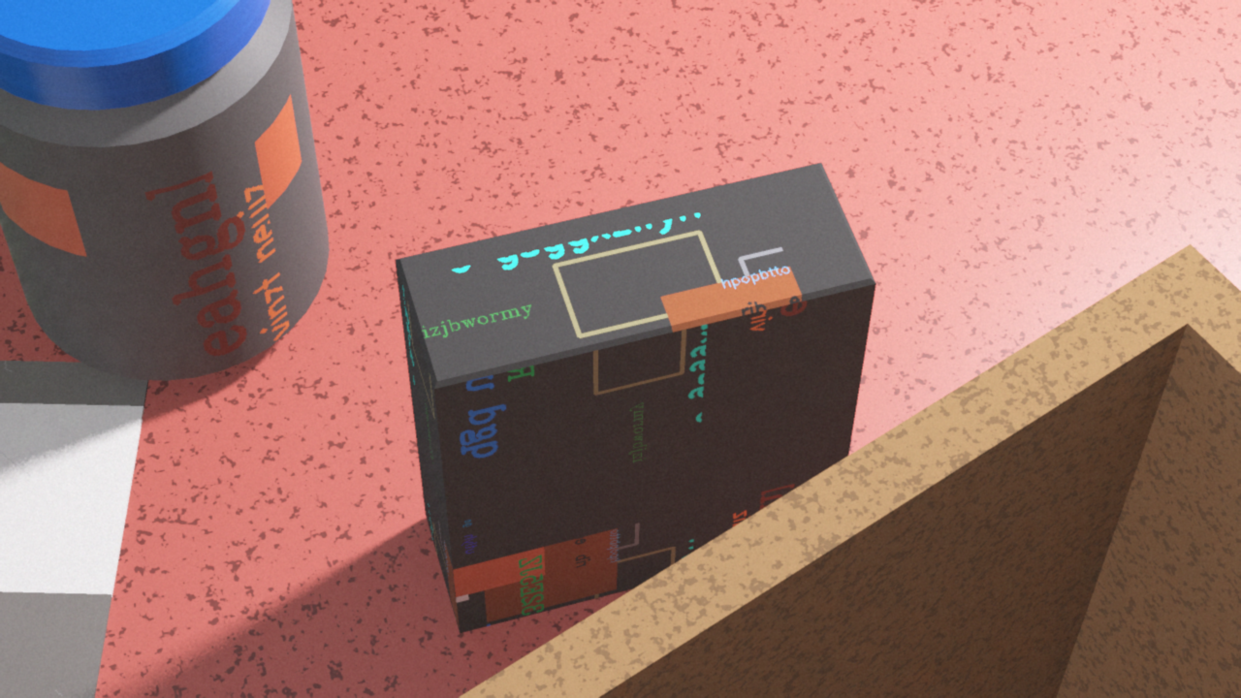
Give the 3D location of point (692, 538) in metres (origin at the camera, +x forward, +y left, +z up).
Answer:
(0.439, -0.014, -0.036)

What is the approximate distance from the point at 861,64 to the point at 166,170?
0.18 meters

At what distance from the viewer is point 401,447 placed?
46.7 centimetres

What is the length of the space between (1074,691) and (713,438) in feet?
0.49

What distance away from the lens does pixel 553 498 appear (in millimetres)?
412

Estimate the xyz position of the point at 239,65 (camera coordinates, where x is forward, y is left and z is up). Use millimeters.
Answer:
(416, 68, 51)

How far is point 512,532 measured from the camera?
0.42 m

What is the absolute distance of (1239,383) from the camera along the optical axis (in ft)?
0.69

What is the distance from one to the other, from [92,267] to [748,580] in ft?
0.88

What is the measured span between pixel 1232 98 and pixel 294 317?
8.54 inches

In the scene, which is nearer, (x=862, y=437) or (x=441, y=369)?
(x=441, y=369)

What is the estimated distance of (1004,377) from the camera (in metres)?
0.21

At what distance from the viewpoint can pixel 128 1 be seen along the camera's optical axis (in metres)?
0.40

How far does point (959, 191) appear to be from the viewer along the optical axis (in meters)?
0.51

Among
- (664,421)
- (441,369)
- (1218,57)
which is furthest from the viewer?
(1218,57)

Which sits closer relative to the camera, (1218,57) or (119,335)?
(119,335)

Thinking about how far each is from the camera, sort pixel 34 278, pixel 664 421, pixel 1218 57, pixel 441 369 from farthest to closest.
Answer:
pixel 1218 57
pixel 34 278
pixel 664 421
pixel 441 369

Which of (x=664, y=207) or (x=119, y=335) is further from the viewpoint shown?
(x=119, y=335)

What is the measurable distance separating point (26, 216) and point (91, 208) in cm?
1.8

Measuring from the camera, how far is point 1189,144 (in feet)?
1.69

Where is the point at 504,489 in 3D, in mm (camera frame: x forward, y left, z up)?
(405, 20, -25)

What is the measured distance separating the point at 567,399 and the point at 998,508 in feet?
0.58

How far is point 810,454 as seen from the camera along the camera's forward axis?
426mm
